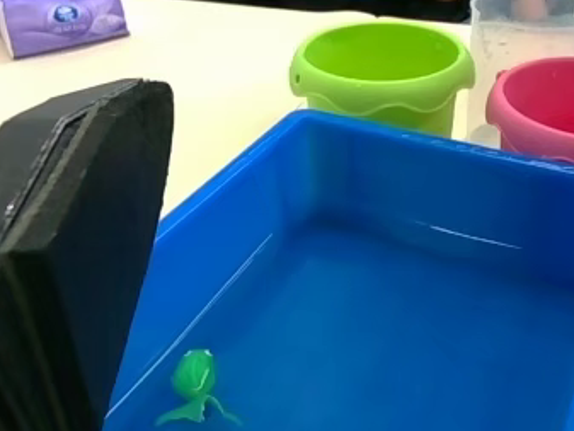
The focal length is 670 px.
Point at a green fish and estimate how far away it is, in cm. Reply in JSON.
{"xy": [193, 377], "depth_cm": 29.3}
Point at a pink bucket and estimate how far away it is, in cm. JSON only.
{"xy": [552, 104], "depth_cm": 42.3}
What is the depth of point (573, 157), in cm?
34.1
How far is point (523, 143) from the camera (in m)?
0.36
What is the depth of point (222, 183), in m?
0.34
